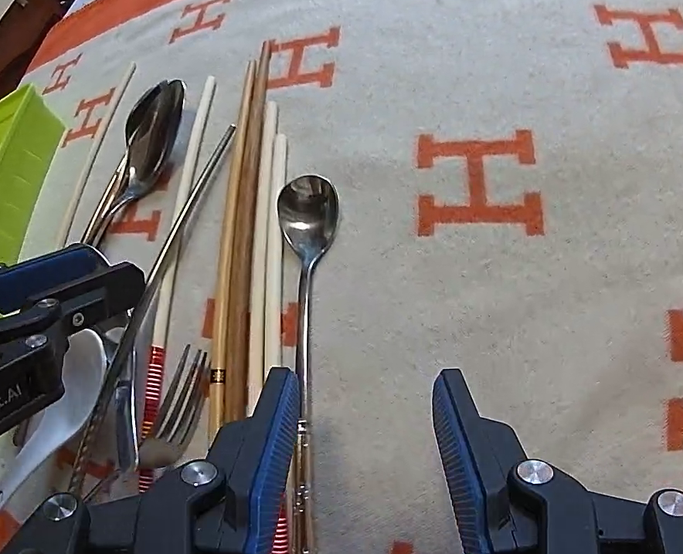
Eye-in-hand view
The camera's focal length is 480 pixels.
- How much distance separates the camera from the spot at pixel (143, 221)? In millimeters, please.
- It's about 230 millimeters away.
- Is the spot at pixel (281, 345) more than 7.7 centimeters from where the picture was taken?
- Yep
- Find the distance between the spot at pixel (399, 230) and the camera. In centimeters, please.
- 17.4 centimeters from the camera.
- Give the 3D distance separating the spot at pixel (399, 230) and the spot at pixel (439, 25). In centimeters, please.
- About 11.0 centimeters.
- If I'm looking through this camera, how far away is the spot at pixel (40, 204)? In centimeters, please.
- It's 28.4 centimeters away.
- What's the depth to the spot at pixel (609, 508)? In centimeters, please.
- Maybe 7.0 centimeters.
